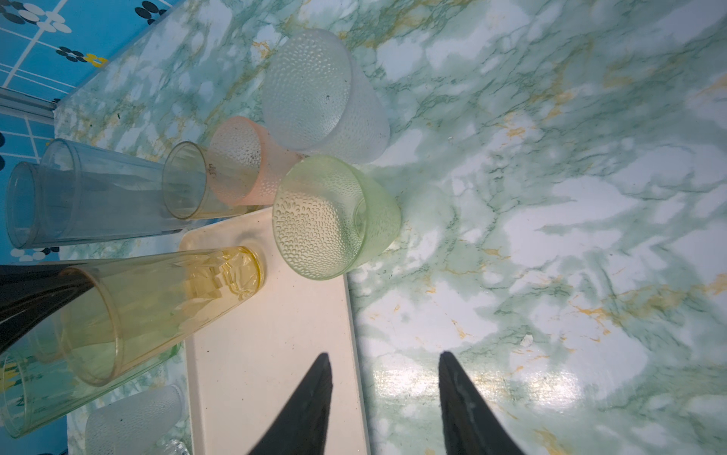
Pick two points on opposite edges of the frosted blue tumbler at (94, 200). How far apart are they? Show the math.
Actual size: about 8.3 cm
Edges: (89, 146), (99, 240)
Size in pixels = sqrt((99 - 89)^2 + (240 - 146)^2) = 95 px
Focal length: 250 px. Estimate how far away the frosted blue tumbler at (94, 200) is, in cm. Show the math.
Distance from the camera = focal length * actual size / size in pixels = 250 * 8.3 / 95 = 21.8 cm
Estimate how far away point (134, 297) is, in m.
0.192
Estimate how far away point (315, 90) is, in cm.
17.1
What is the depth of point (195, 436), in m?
0.340
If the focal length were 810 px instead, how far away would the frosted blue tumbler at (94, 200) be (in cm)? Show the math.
Distance from the camera = focal length * actual size / size in pixels = 810 * 8.3 / 95 = 70.8 cm
